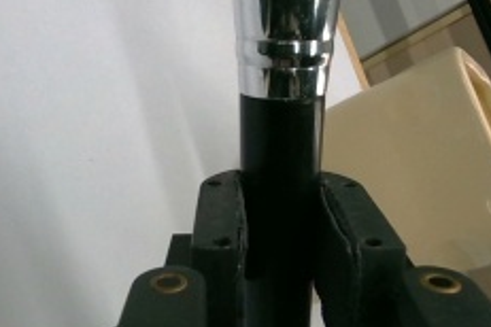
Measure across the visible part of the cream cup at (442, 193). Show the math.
Actual span ≈ 7.8 cm
Edge pixels: (386, 81), (478, 265)
Span in the image = √((478 − 386)² + (265 − 81)²) = 206 px
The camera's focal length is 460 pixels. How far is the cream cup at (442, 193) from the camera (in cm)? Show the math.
Depth = focal length × actual span / span in the image = 460 × 7.8 / 206 = 17.4 cm
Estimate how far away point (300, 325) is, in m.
0.098
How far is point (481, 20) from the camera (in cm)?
97.6
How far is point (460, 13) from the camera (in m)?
1.263
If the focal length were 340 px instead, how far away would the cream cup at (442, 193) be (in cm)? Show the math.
Depth = focal length × actual span / span in the image = 340 × 7.8 / 206 = 12.9 cm
